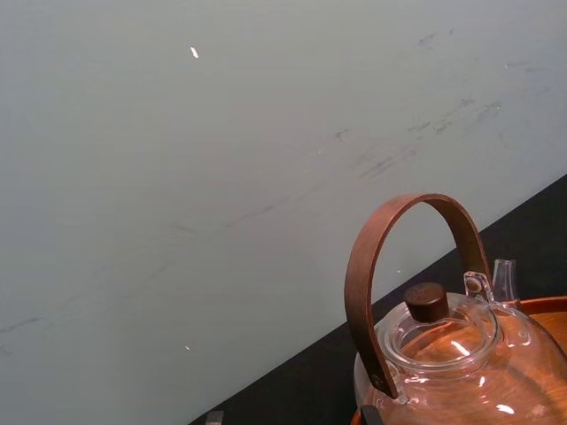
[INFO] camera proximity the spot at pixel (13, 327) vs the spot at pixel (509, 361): The spot at pixel (509, 361).
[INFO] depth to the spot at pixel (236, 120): 36.5 cm.
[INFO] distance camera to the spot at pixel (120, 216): 36.1 cm.
